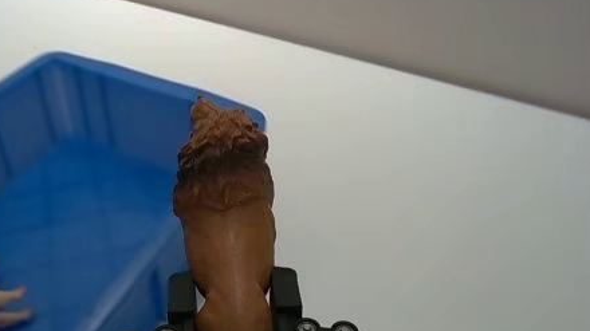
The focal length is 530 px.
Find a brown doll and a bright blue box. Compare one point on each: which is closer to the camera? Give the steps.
Brown doll: at (224, 189), depth ≈ 16.9 cm
Bright blue box: at (51, 172), depth ≈ 38.4 cm
Comparison: 16.9 < 38.4
Closer to the camera: brown doll
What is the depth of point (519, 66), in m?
0.454
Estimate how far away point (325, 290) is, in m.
0.311
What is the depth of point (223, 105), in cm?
33.3
